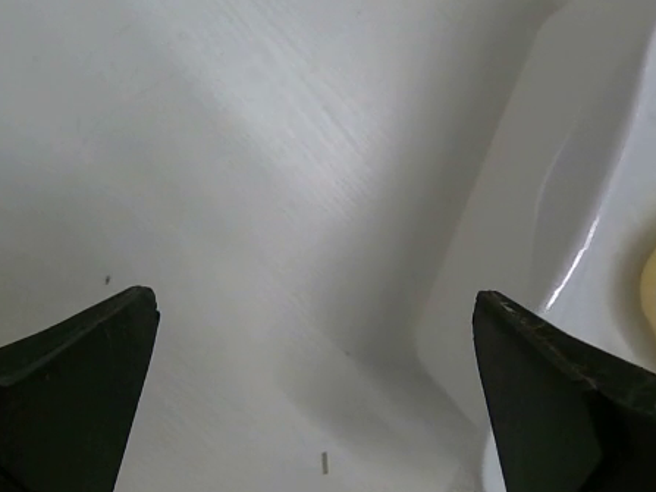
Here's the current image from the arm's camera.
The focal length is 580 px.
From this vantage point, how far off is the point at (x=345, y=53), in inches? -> 13.7 in
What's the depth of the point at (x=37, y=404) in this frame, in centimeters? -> 9.4 cm
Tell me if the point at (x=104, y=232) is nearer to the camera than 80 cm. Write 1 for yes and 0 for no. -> 1
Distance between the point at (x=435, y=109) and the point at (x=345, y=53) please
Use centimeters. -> 6.9 cm
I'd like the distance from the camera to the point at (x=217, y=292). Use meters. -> 0.349 m
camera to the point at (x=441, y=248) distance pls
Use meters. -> 0.386 m
